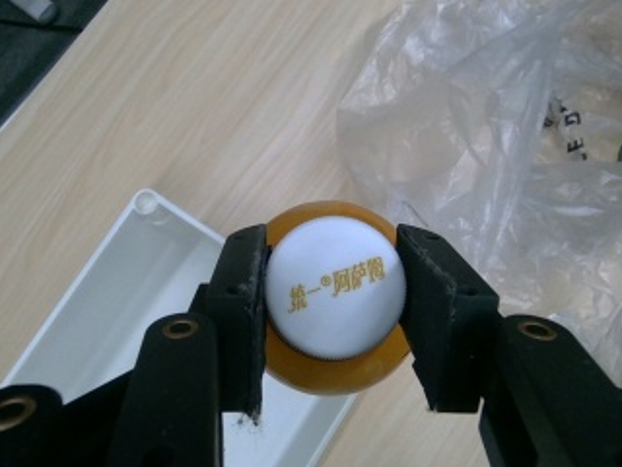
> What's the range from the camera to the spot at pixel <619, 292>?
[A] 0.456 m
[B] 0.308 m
[B] 0.308 m
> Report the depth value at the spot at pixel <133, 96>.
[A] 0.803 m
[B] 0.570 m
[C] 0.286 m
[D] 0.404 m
[D] 0.404 m
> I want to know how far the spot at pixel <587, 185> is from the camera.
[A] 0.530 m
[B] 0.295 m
[B] 0.295 m
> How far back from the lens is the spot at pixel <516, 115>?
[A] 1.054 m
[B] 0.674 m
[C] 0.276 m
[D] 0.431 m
[C] 0.276 m
